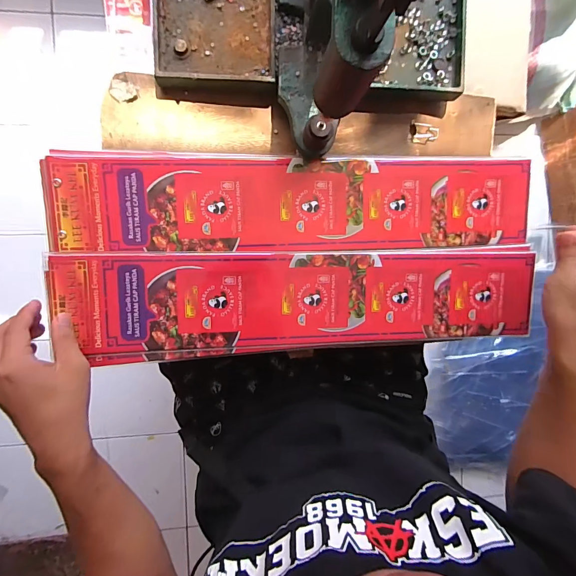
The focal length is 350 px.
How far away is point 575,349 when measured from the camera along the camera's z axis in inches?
14.39

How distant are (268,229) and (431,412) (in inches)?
43.41

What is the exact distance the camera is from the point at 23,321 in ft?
1.132

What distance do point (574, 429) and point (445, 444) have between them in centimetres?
99.9

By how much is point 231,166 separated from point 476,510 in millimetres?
407

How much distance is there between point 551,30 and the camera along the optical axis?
919 mm

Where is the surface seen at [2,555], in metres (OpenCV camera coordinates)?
(-0.926, 0.868, 1.140)

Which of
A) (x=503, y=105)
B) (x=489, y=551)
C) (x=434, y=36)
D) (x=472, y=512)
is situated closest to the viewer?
(x=489, y=551)

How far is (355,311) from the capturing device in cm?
42.9

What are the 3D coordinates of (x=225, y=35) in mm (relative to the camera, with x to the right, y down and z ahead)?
(-70, -286, 398)

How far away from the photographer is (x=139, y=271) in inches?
15.17

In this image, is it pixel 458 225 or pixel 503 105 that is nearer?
pixel 458 225

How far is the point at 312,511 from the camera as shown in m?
0.322

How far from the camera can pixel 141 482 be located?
3.910 feet

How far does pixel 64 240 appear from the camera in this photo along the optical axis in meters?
0.387

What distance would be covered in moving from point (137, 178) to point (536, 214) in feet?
4.709

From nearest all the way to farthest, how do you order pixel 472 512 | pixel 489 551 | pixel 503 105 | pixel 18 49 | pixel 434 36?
pixel 489 551, pixel 472 512, pixel 434 36, pixel 503 105, pixel 18 49

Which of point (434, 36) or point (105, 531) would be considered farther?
point (434, 36)

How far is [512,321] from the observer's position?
46.1 cm

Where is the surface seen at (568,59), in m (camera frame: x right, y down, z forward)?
(0.839, -0.685, 1.051)

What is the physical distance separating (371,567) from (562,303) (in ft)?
1.043

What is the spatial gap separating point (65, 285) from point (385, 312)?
1.191 feet

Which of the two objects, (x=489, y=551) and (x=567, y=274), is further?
(x=567, y=274)
